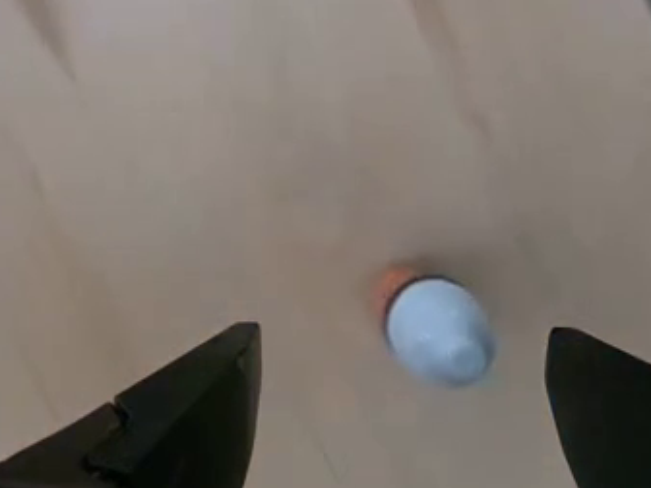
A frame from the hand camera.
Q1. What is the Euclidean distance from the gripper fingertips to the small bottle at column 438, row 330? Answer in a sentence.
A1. The gap between the jaw tips and the small bottle at column 438, row 330 is about 1.0cm.

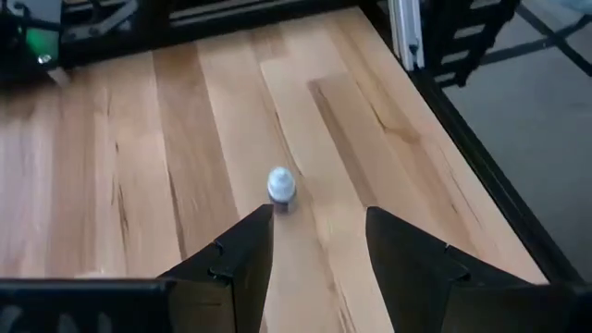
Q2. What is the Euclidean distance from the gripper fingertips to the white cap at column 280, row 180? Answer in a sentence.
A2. The gap between the jaw tips and the white cap at column 280, row 180 is about 7.9cm.

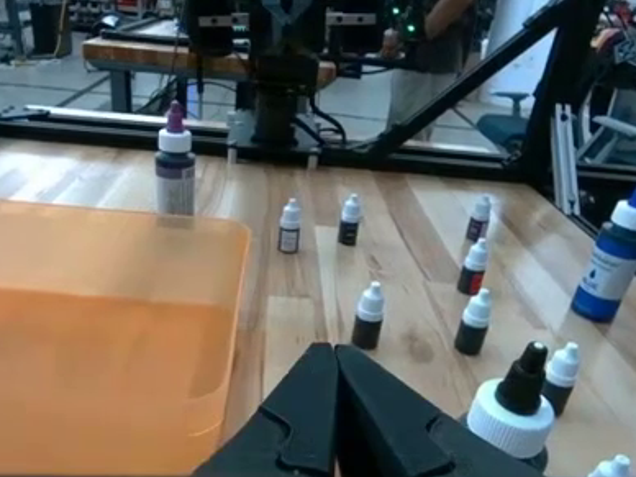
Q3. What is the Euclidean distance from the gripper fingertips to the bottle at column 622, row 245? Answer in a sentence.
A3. The gap between the jaw tips and the bottle at column 622, row 245 is about 38.7cm.

